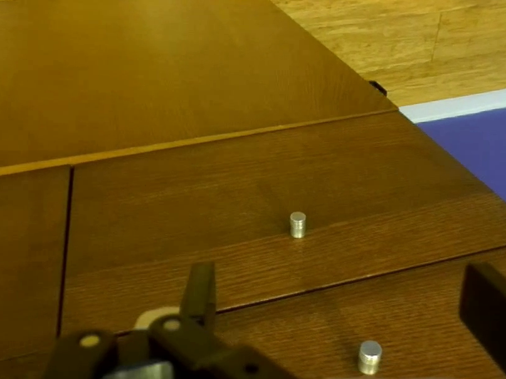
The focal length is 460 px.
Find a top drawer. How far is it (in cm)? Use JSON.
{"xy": [175, 207], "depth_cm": 38.9}
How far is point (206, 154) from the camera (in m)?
0.456
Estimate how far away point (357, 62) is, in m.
1.321
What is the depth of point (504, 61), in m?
1.463
